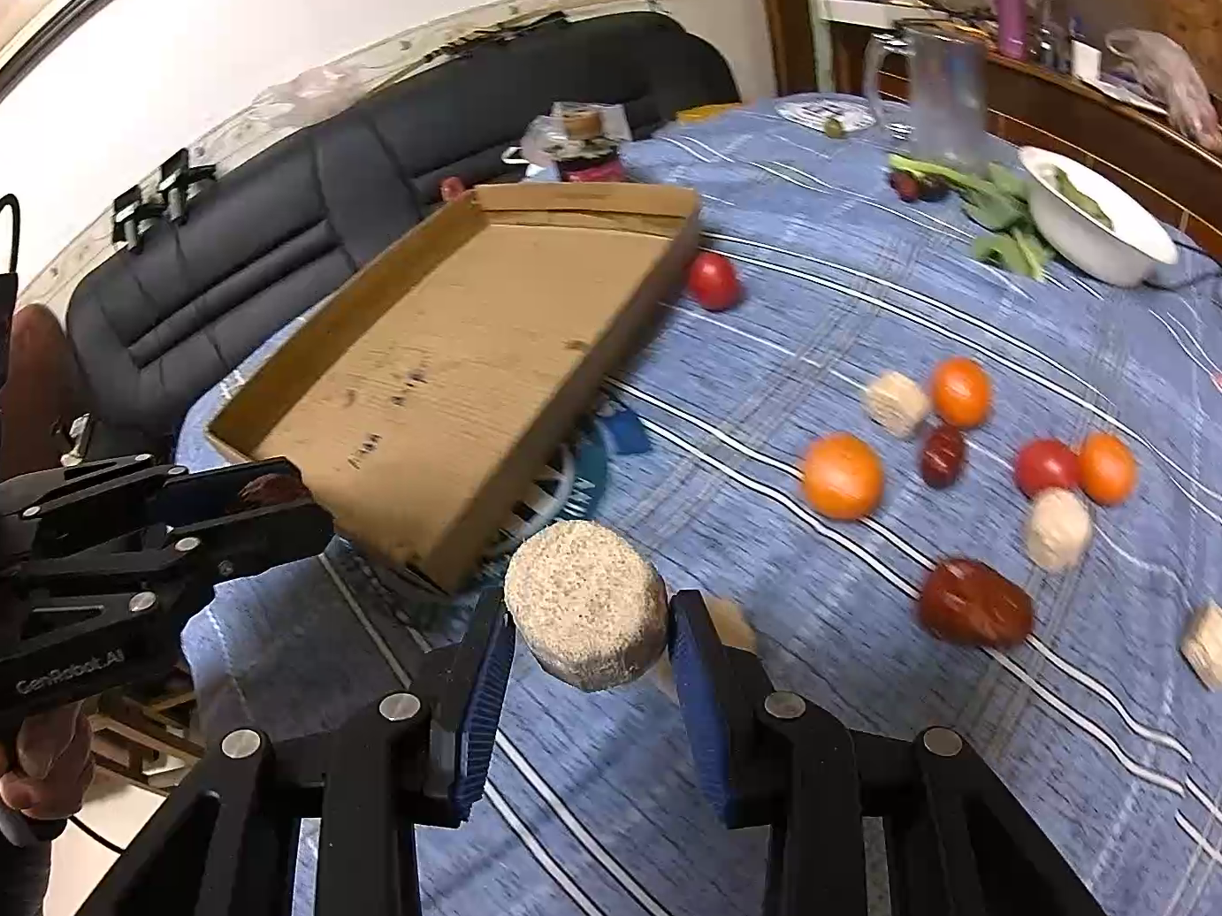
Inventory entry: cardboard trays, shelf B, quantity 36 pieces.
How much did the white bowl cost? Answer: The photo can't tell us its price.
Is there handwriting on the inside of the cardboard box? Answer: Yes, there are dark marks written on it.
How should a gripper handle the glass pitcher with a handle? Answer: Gently and upright, as it may break.
Estimate the distance that separates the round beige puffed cake at 587,606 and the black sofa at 291,226. Report lengths in inches. Answer: About 48.5 inches
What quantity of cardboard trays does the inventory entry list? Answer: 36 pieces.
Before the grasp: does the round beige puffed cake at 587,606 fit within a 2 inches grip aperture? True or false? Answer: True
